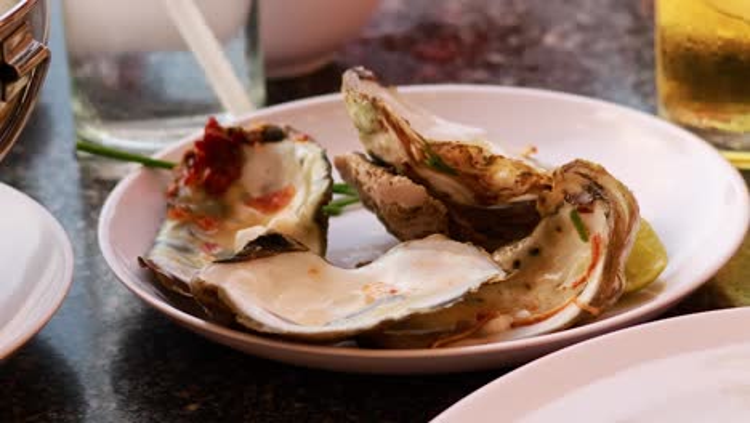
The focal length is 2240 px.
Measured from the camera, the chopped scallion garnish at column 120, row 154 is 80.0 centimetres away.
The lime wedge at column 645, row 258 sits 71.3 centimetres from the camera.
